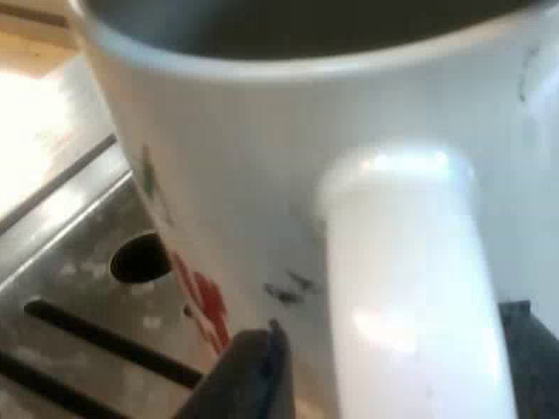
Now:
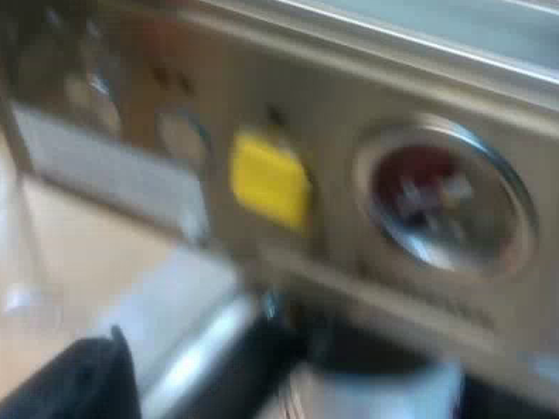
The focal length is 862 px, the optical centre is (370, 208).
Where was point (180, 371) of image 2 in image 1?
[58, 200]
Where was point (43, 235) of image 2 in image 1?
out of view
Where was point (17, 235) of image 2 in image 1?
out of view
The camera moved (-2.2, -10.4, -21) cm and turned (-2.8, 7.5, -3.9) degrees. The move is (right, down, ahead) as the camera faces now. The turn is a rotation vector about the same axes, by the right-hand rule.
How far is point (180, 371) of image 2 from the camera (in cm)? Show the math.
Same point in image 1: (58, 200)
Lens distortion: small
With the camera's turn undone = (58, 200) rotated by (2.8, -7.5, 3.9) degrees = (-75, 130)
Shift in x = -75 - 180 = -255 px
Pixels from centre = -75 - 370 = -445 px
Depth = (focal length * move right - pixels from centre * move ahead) / shift = (862 * (-2.2) - (-445) * (-21)) / (-255) = (-1896.4 - 9345) / (-255) = -11241.4 / (-255) = 44.1 cm
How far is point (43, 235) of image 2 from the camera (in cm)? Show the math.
Same point in image 1: out of view, so can't triangulate
Estimated depth: about 58.9 cm
